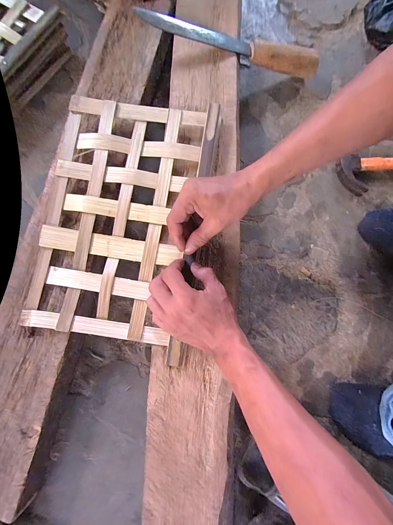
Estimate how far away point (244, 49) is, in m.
0.40
